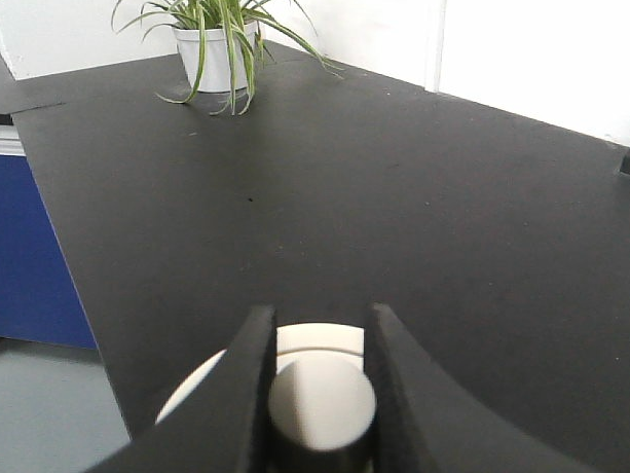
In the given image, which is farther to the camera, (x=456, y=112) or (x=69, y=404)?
(x=69, y=404)

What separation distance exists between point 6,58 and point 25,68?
0.147 ft

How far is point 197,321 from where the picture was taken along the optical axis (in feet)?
1.53

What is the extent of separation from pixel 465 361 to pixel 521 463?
37.2 cm

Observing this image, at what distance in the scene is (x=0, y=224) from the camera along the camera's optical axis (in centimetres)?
125.4

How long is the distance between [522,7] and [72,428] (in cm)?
136.7

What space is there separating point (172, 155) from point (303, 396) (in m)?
0.76

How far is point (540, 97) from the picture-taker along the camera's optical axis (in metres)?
0.84

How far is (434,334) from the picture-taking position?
44.3 cm

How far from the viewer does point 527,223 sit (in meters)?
0.60

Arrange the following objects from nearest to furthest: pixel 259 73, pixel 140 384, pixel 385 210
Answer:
pixel 140 384, pixel 385 210, pixel 259 73

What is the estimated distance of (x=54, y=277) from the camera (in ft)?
4.38

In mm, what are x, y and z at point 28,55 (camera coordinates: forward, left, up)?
(1211, 687, 436)

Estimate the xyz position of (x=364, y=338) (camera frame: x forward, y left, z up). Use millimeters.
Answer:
(125, -12, -25)

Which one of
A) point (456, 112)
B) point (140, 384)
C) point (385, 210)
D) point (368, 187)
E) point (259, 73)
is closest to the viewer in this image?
point (140, 384)

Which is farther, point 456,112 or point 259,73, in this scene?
point 259,73

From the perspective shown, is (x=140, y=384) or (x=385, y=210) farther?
(x=385, y=210)

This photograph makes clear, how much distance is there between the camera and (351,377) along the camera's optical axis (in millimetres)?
103

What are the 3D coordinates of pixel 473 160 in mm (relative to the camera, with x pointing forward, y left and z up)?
(761, -238, 114)

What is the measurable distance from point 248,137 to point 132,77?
0.53 meters

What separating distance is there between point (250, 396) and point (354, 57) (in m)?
1.23

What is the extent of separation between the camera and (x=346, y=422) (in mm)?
94

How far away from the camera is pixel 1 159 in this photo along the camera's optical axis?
3.701 ft
